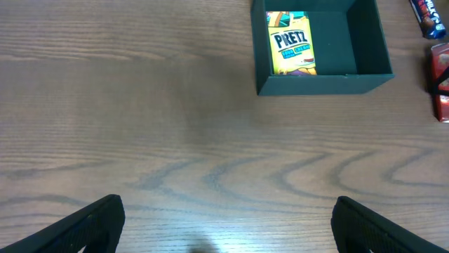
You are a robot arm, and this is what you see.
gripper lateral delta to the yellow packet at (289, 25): 0.113 meters right
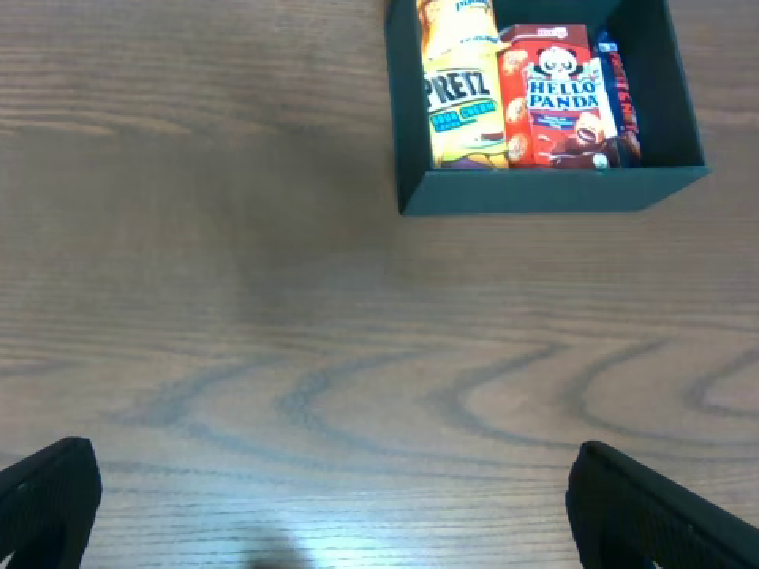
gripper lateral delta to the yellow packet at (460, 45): 0.102 meters right
